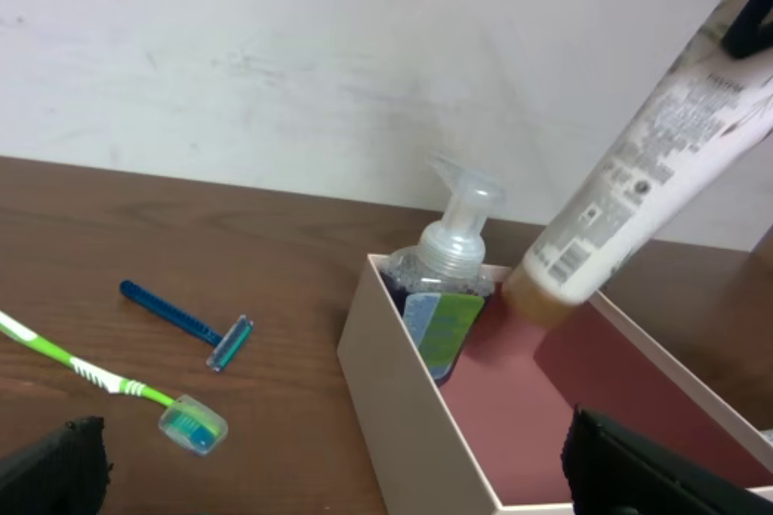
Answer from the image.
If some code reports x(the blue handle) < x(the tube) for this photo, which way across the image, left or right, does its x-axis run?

right

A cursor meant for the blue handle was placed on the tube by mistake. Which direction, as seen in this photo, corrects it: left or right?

left

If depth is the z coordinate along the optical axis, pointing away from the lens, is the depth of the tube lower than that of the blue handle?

yes

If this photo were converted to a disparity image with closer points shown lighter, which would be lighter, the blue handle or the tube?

the tube

